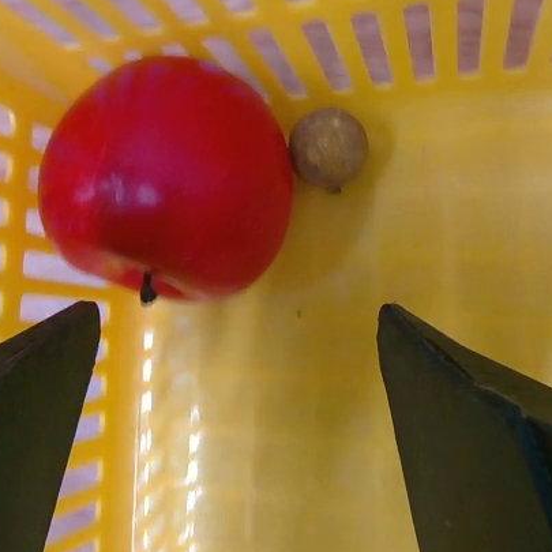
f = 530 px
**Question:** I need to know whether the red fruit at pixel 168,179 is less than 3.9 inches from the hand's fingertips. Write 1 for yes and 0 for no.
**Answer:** 1

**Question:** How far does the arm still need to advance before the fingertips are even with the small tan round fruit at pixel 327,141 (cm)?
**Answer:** ~5.9 centimetres

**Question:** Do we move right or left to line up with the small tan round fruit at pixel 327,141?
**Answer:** right

